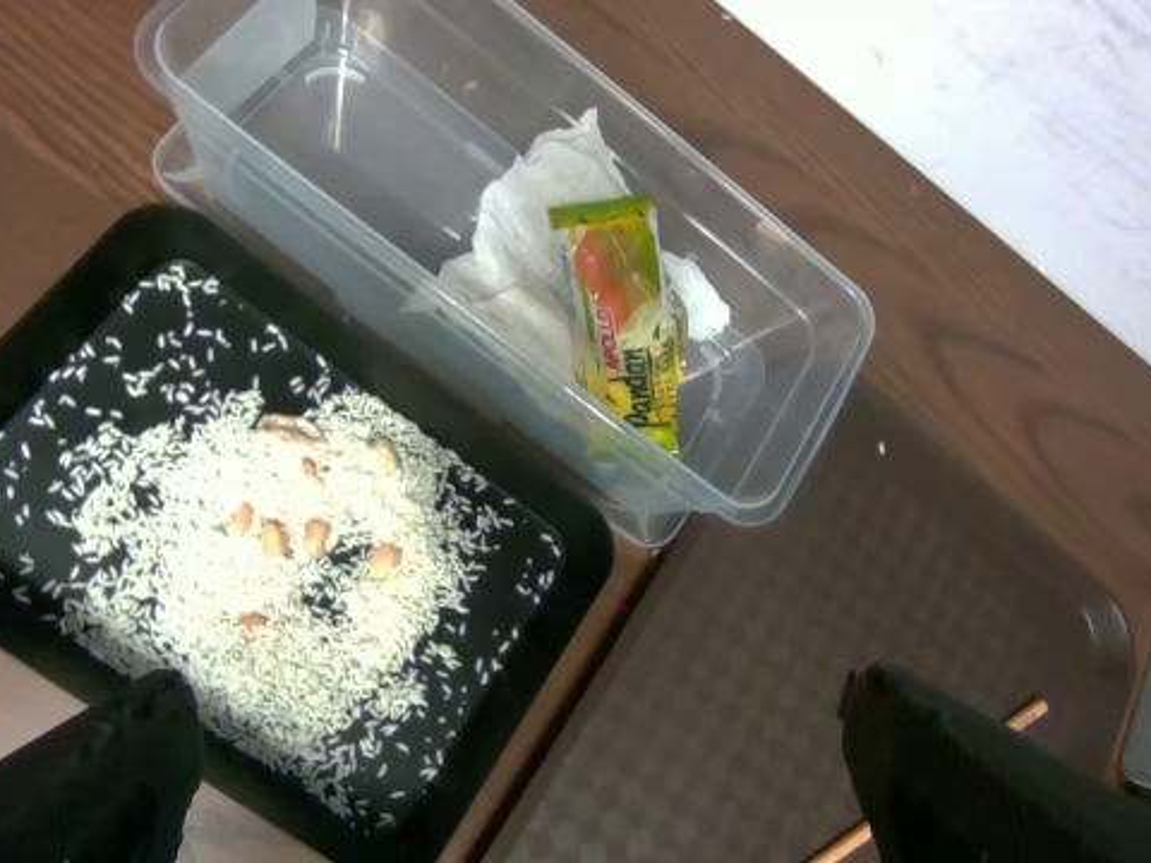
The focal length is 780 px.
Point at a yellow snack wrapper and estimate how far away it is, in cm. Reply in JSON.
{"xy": [631, 322], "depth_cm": 39.5}
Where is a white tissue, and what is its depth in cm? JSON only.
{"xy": [502, 279], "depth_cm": 40.4}
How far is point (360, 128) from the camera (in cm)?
42.2
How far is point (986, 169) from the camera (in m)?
0.508
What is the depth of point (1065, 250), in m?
0.526
